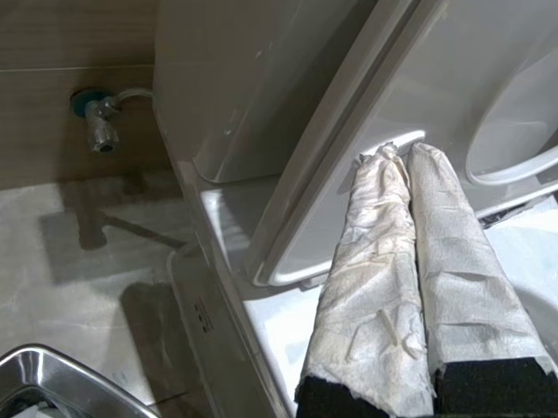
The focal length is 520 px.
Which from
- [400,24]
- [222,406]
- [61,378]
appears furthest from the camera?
[222,406]

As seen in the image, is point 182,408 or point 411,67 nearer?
point 411,67

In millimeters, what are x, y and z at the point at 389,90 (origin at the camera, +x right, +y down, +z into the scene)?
(54, -57, 241)

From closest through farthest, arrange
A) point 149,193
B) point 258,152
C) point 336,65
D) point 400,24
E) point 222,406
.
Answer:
point 400,24 → point 336,65 → point 258,152 → point 222,406 → point 149,193

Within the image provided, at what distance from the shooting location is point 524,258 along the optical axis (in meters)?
0.532

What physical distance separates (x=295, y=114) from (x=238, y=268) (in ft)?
0.457

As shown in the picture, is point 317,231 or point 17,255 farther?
point 17,255

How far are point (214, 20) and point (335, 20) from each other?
106 millimetres

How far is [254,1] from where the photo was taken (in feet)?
0.915

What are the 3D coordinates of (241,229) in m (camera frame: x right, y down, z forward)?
(-0.027, 0.016, 0.421)

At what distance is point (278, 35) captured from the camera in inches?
10.58

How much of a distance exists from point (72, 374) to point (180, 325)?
13.63 inches

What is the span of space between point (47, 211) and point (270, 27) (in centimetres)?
67.8

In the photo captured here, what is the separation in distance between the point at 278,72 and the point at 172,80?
0.578 feet

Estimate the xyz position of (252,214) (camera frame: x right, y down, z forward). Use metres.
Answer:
(-0.019, 0.004, 0.427)

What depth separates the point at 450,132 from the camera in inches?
11.64

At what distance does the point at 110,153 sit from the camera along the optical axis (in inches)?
32.46

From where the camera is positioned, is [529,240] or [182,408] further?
[182,408]

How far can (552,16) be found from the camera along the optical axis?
235mm

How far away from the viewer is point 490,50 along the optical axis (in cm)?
24.3

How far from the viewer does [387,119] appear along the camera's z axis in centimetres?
26.1

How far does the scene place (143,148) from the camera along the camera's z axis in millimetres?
835

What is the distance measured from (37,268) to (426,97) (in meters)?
0.708
